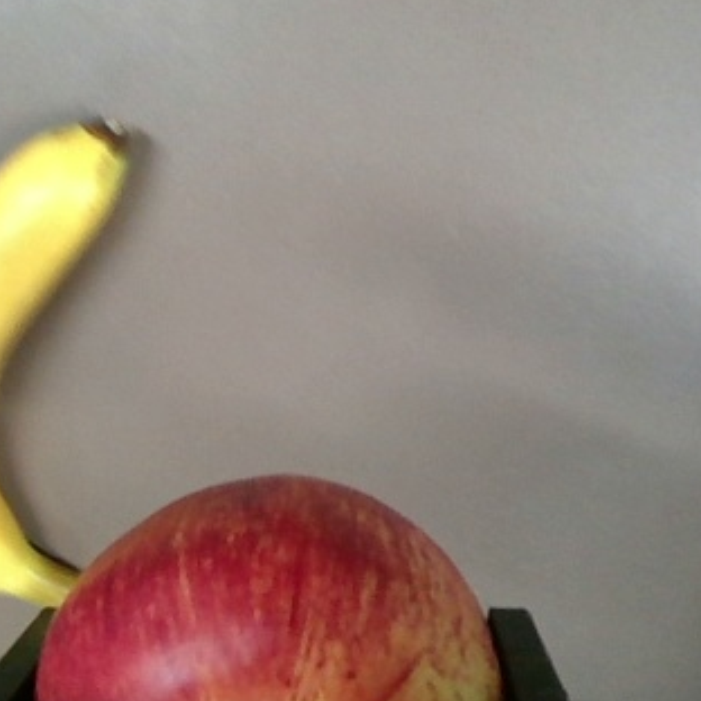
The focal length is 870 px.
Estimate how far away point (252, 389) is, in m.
0.337
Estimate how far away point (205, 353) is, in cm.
33.3
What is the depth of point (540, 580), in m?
0.362
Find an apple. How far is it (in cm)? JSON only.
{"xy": [268, 681], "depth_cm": 10.9}
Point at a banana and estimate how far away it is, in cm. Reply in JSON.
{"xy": [23, 230], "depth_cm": 28.5}
